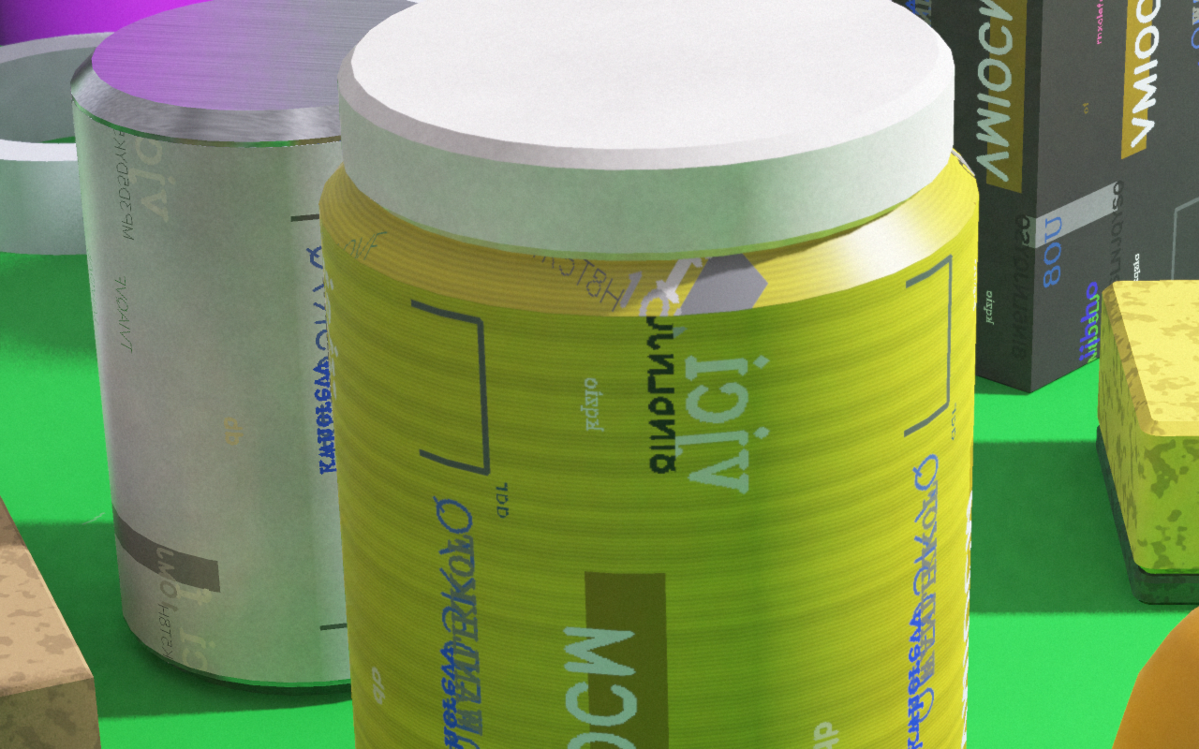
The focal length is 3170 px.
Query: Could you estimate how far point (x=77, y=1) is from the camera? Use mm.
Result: 907
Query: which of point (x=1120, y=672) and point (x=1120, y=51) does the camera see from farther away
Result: point (x=1120, y=51)
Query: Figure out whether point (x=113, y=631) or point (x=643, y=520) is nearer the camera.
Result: point (x=643, y=520)
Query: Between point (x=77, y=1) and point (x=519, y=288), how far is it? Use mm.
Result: 538
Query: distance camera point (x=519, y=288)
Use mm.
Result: 396
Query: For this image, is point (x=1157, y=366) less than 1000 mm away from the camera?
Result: yes
